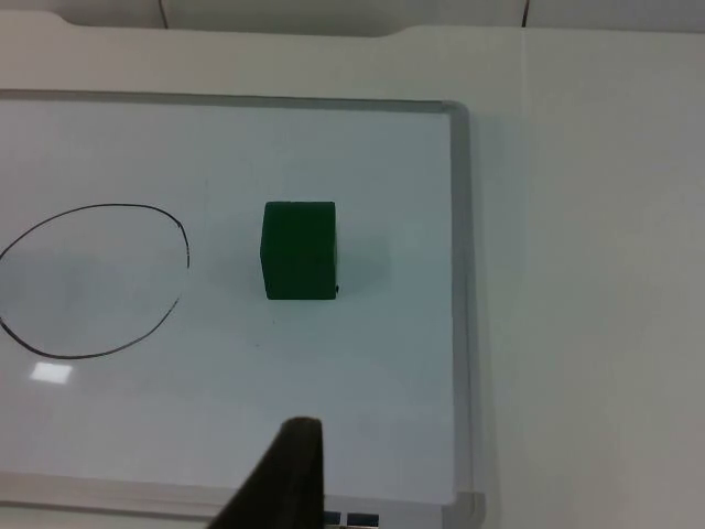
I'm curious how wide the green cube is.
The physical width of the green cube comes out to 4.9 cm.
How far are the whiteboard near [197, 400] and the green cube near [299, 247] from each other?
Measured in 3D, the distance from the whiteboard near [197, 400] to the green cube near [299, 247] is 11.6 cm.
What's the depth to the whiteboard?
The whiteboard sits 42.2 cm from the camera.
